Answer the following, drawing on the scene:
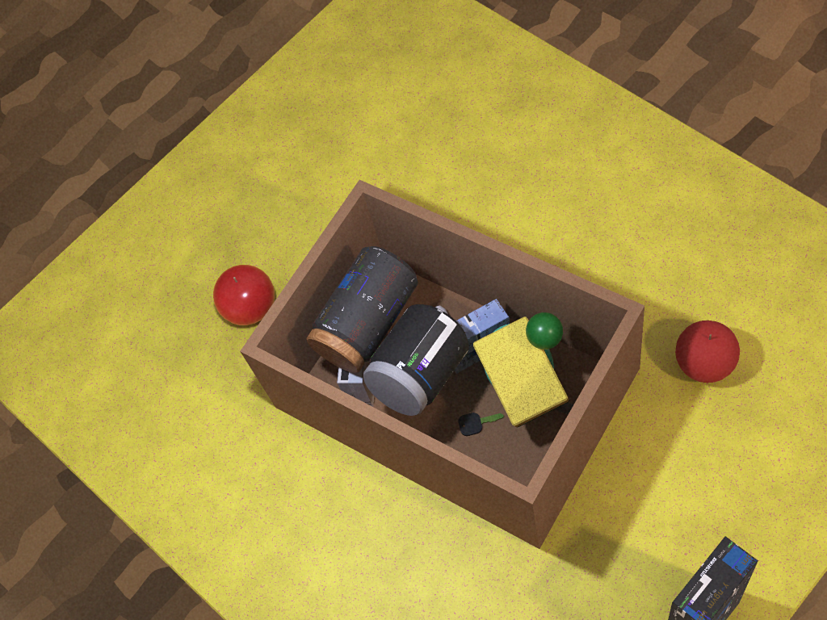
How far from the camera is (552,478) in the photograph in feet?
4.141

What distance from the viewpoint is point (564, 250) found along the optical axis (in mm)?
1553

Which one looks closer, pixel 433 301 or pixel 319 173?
pixel 433 301

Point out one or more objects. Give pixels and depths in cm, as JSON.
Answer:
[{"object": "sponge", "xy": [520, 374], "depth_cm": 137.1}, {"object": "key", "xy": [475, 422], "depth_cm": 145.4}]

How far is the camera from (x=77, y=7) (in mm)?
2913

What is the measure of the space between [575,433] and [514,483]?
8.9 cm

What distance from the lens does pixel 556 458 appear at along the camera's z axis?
49.11 inches

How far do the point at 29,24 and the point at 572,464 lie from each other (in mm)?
2123

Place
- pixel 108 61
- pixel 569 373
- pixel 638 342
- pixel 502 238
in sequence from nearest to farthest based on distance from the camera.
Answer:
1. pixel 638 342
2. pixel 569 373
3. pixel 502 238
4. pixel 108 61

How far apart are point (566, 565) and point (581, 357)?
10.36 inches

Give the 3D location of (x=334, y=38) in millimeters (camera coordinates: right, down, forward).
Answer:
(-118, -406, 1771)

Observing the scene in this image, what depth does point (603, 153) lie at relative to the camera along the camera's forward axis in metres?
1.613

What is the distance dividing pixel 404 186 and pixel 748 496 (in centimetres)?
61.5

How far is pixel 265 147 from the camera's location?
1.697 meters

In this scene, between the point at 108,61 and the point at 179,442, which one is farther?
the point at 108,61

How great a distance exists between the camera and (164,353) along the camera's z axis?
5.136 feet

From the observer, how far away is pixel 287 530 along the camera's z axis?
1.431 m

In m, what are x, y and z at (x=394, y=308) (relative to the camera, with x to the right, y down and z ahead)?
(-0.022, -0.001, 1.394)
